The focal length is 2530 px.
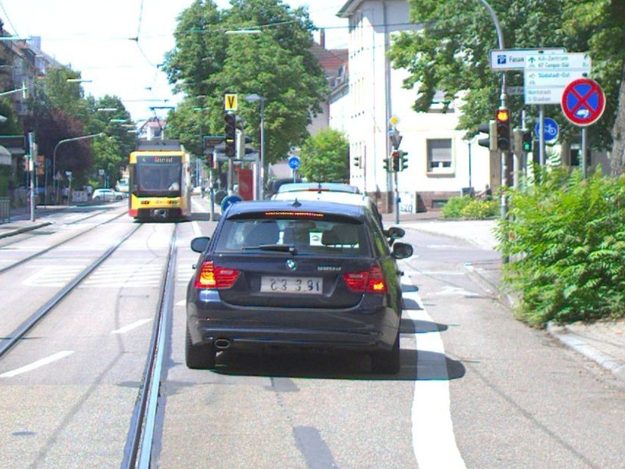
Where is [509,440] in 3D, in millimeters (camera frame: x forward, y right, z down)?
(15610, 1210, 1254)

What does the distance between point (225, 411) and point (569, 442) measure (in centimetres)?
265

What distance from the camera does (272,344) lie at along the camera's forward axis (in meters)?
20.1

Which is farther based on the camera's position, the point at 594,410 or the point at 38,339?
the point at 38,339

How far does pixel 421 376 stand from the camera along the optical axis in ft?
68.0

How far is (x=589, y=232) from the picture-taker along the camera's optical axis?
2973cm

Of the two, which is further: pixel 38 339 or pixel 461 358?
pixel 38 339

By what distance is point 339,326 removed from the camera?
20.0m

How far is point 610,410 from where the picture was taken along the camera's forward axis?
723 inches

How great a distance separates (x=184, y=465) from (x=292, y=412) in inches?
130

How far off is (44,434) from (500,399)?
14.2 ft

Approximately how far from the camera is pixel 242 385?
63.9 feet

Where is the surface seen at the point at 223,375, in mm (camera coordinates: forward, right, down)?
(20137, -711, 1113)

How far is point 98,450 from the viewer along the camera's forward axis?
14565mm

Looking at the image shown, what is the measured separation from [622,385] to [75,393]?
184 inches

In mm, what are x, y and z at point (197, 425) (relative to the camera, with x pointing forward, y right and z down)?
(16114, -733, 1206)

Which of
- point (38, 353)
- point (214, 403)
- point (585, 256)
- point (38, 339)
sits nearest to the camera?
point (214, 403)

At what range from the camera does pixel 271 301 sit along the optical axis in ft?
65.9

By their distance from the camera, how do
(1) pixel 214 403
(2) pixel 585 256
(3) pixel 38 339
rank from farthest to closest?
(2) pixel 585 256, (3) pixel 38 339, (1) pixel 214 403

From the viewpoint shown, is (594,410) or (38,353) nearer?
(594,410)

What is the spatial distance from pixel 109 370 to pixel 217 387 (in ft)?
6.02

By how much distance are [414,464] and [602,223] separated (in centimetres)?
1598

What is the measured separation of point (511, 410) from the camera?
705 inches
